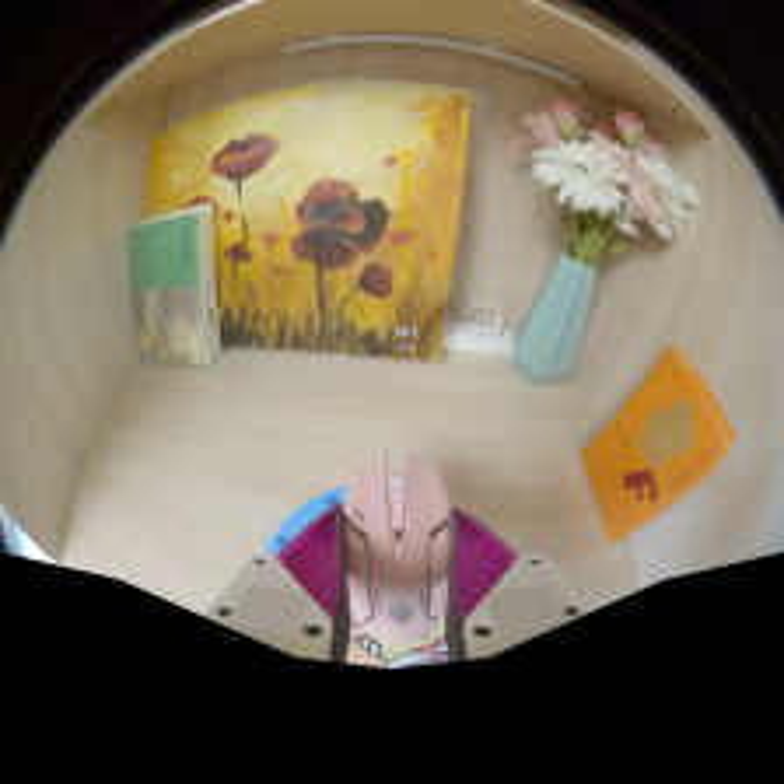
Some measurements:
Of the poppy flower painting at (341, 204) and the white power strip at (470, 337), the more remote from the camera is the white power strip.
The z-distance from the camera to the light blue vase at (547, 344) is 366mm.
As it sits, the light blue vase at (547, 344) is 190mm tall.
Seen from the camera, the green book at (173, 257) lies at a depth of 309mm.
